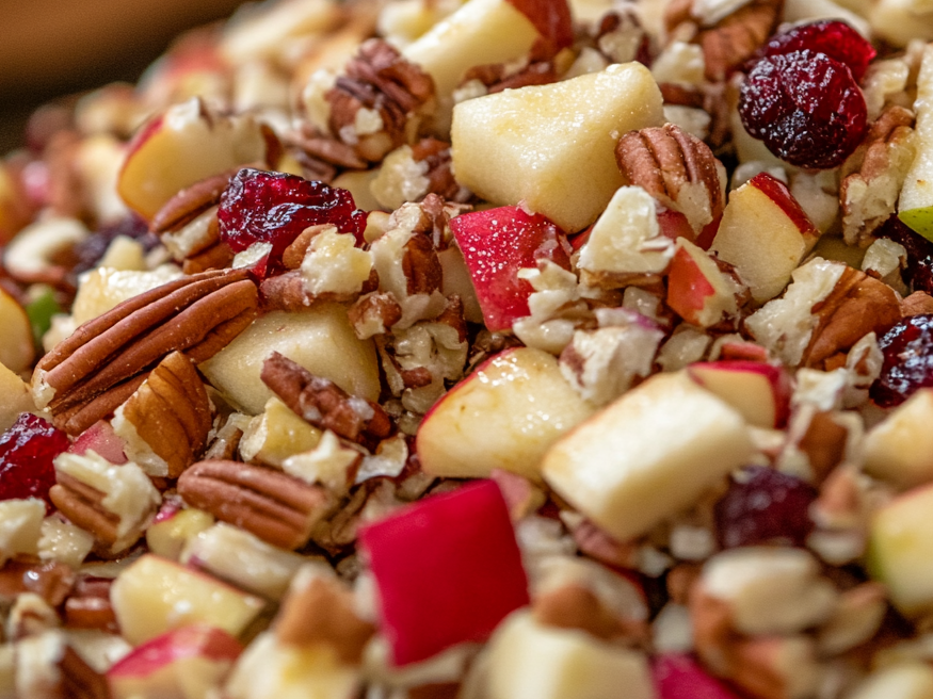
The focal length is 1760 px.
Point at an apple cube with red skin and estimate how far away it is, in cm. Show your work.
Position in the image: (445, 570)
Edges: (390, 661), (496, 485)
Apparent size = √((496 - 390)² + (661 - 485)²) = 205 px
Real size ≈ 1.6 cm
Depth = focal length · real size / apparent size = 1760 · 1.6 / 205 = 13.7 cm
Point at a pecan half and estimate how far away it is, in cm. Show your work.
Position in the image: (142, 344)
Edges: (43, 400), (253, 281)
Apparent size = √((253 - 43)² + (400 - 281)²) = 241 px
Real size ≈ 2.3 cm
Depth = focal length · real size / apparent size = 1760 · 2.3 / 241 = 16.8 cm
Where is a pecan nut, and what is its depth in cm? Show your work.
Position in the image: (256, 499)
Edges: (179, 477), (318, 519)
Apparent size = √((318 - 179)² + (519 - 477)²) = 145 px
Real size ≈ 1.3 cm
Depth = focal length · real size / apparent size = 1760 · 1.3 / 145 = 15.8 cm
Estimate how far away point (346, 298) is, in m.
0.166
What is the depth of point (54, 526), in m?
0.160
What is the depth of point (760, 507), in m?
0.141
